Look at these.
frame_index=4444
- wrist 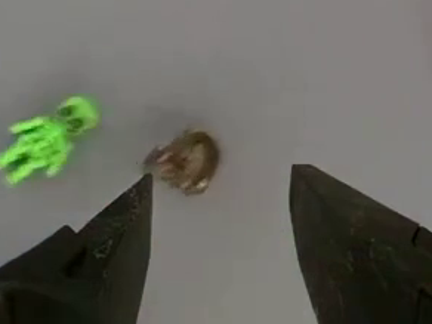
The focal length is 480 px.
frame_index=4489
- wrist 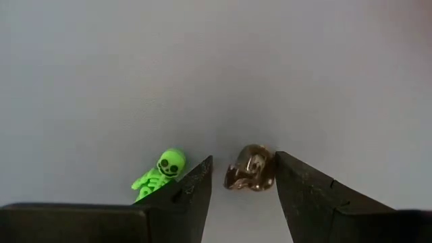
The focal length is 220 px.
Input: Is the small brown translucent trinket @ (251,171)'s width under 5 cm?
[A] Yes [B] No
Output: A
